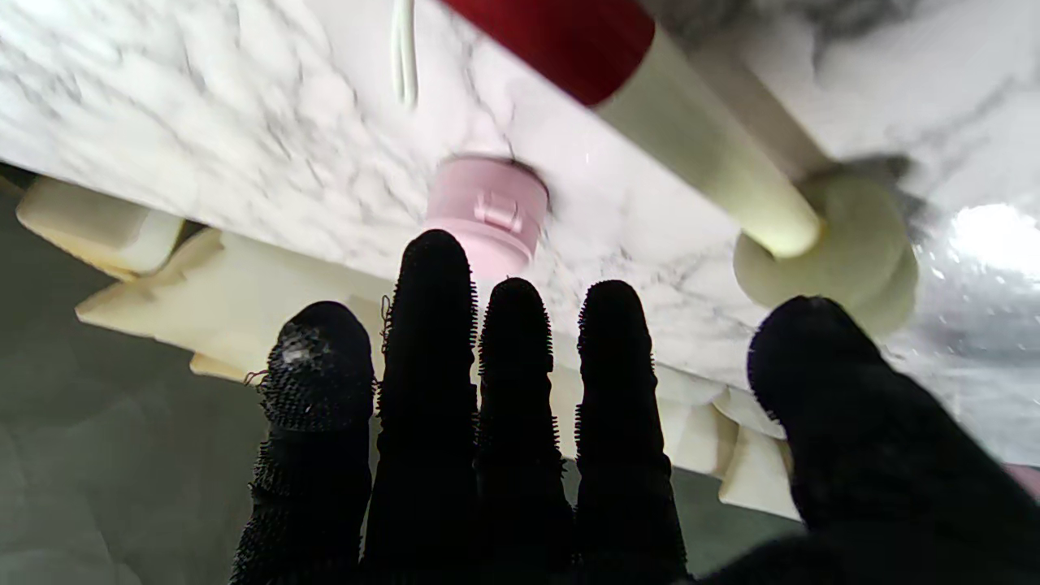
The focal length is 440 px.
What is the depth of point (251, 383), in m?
0.543
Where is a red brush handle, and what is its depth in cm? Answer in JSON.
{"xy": [582, 39], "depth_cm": 10.9}
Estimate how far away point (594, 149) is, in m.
0.199
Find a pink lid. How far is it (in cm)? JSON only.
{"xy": [489, 196], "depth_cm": 21.8}
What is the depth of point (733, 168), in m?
0.139
